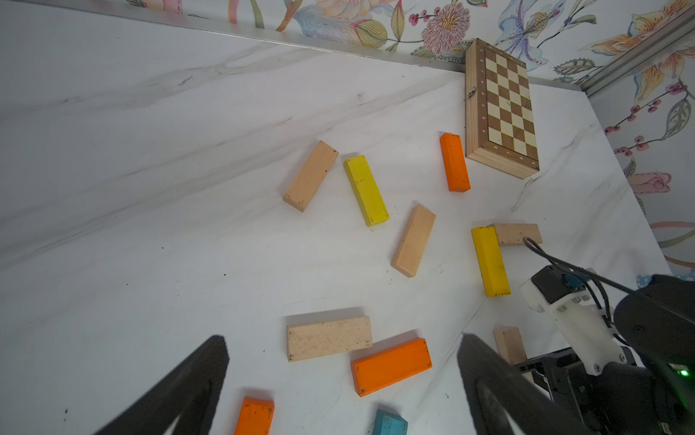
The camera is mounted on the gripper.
length estimate for the orange block near <390, 365>:
8.9cm
range to the beige block near <329, 337>:
25.1cm
Euclidean the orange block near <390, 365>–the beige block near <329, 337>:
7.3cm
